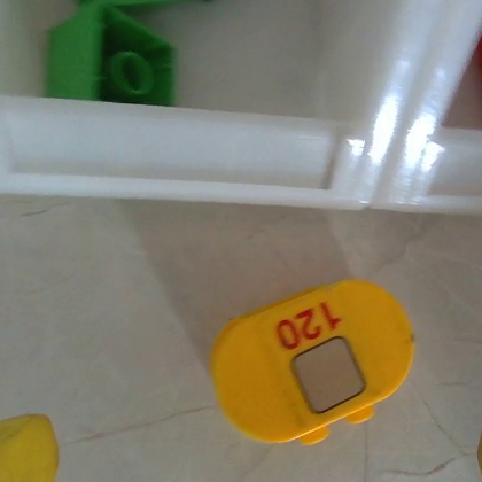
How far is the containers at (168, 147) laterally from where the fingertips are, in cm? left: 2.6 cm
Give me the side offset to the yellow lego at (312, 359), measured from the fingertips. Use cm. right: 1.4 cm
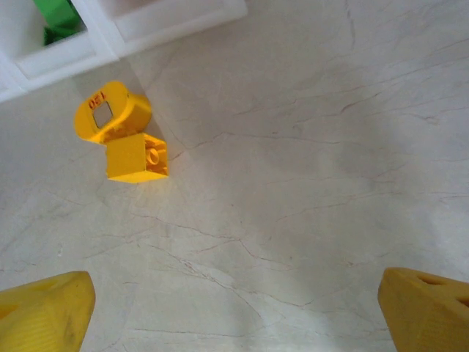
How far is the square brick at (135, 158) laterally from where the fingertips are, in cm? left: 7.7 cm
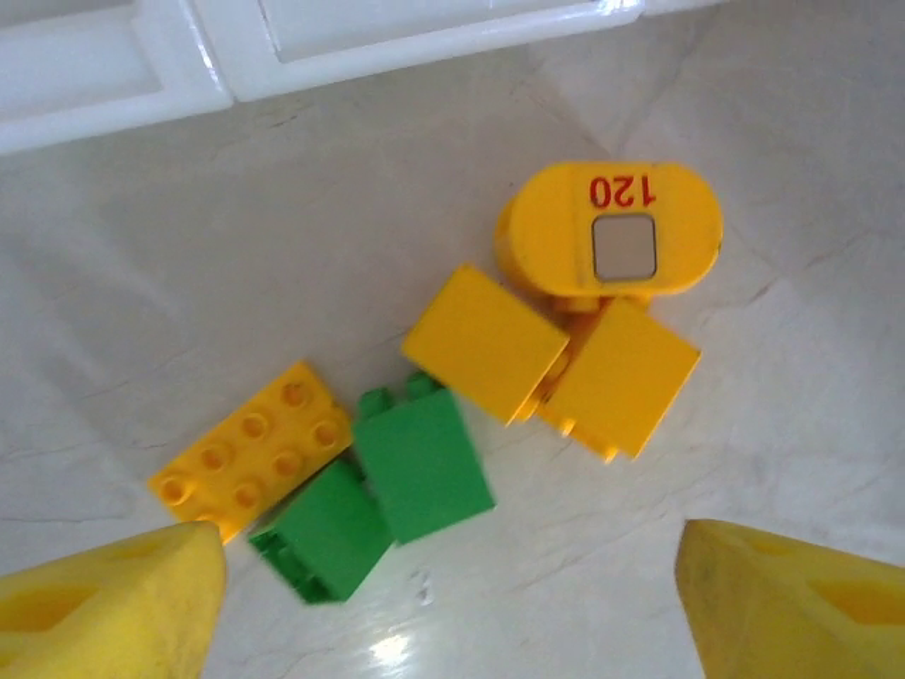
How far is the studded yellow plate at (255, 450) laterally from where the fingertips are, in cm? left: 6.1 cm
